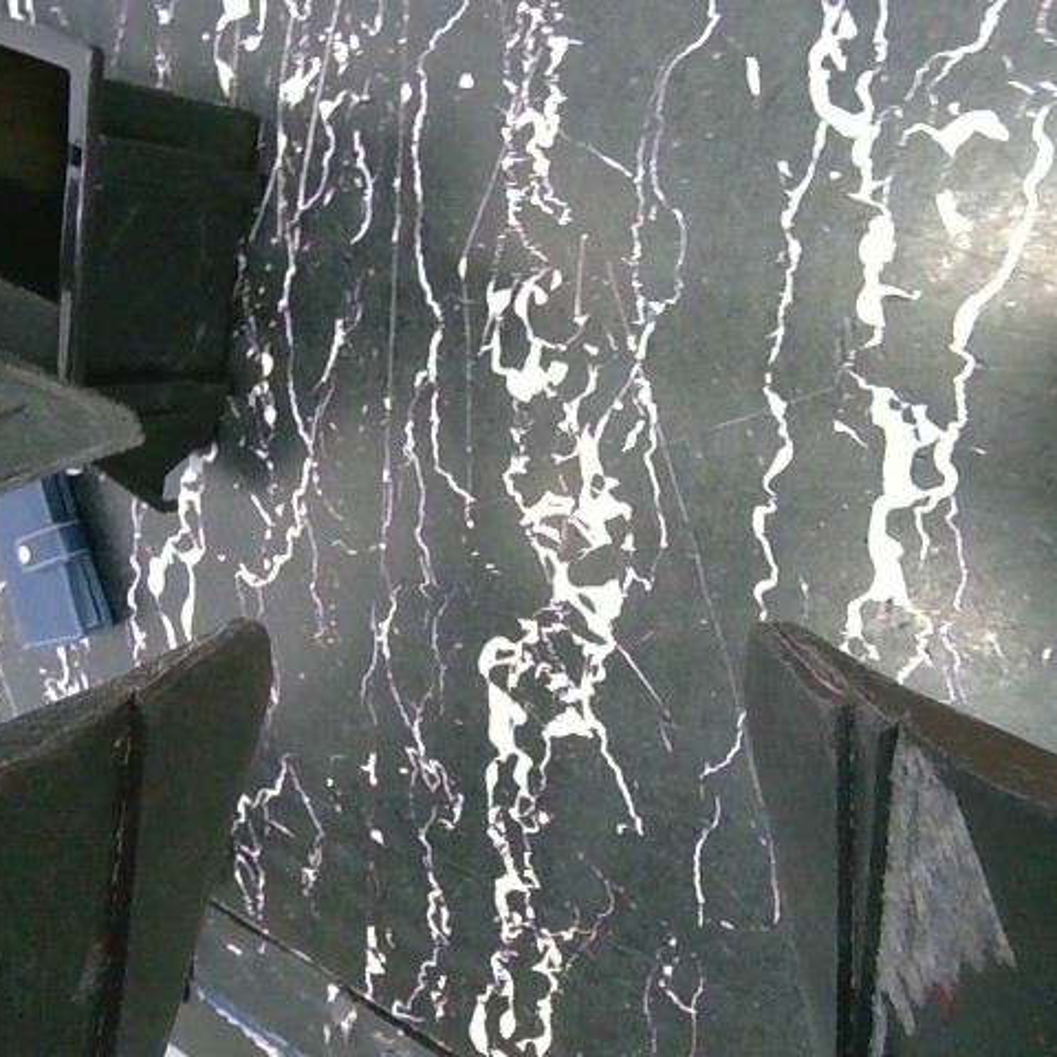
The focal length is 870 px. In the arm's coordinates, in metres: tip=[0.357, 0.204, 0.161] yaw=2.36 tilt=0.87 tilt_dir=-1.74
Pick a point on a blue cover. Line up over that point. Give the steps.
Blue cover: pixel (34, 527)
Where the gripper would land: (779, 512)
Error right in the picture ≈ -0.400 m
Error up in the picture ≈ -0.044 m
Picture right, in the arm's axes = (cos(yaw), sin(yaw)) = (cos(2.36), sin(2.36)) = (-0.710, 0.704)
Picture up, in the arm's axes = (-sin(yaw), cos(yaw)) = (-0.704, -0.710)
Move = error right × picture right + error up × picture up = -0.400 × (-0.710, 0.704) + (-0.044) × (-0.704, -0.710) = (0.315, -0.250) m
Target = tip + move = (0.357, 0.204) + (0.315, -0.250) = (0.672, -0.046) m
Distance to move = √(0.315² + (-0.250)²) = 0.402 m
Lined up already (within 0.02 m)? 0.402 ≥ 0.02, so no
